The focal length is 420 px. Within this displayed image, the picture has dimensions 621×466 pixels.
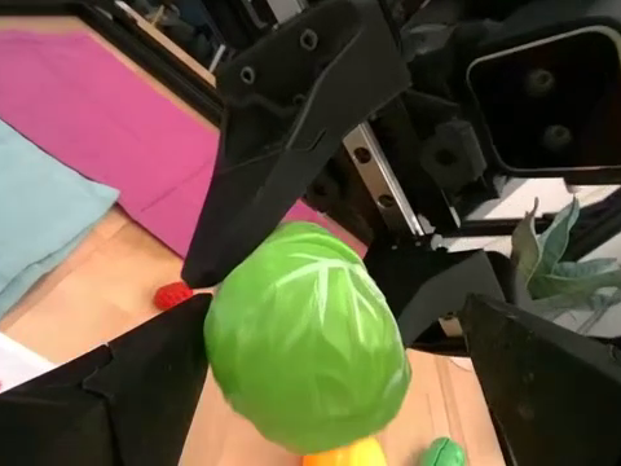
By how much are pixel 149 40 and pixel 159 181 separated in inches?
12.28

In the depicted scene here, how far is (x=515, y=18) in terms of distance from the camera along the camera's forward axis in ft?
0.42

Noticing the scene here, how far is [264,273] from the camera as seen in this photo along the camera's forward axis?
0.09 meters

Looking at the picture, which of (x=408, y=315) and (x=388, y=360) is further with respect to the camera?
(x=408, y=315)

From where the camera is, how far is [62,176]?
12.24 inches

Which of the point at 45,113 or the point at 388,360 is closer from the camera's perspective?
the point at 388,360

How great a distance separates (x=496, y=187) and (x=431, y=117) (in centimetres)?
3.6

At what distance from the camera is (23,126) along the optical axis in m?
0.32

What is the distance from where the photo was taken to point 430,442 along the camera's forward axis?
405 millimetres

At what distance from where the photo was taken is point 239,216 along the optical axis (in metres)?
0.10

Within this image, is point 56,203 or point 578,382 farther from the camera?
point 56,203

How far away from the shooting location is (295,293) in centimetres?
8.2

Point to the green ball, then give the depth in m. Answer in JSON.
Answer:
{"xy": [307, 338], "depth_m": 0.080}

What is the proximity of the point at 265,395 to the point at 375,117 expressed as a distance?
100 millimetres

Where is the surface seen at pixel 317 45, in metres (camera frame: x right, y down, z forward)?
(0.002, -0.052, 0.118)

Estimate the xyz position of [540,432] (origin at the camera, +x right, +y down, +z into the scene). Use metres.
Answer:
(0.043, 0.038, 0.080)

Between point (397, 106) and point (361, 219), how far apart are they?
0.169 feet

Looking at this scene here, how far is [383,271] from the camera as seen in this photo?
158mm
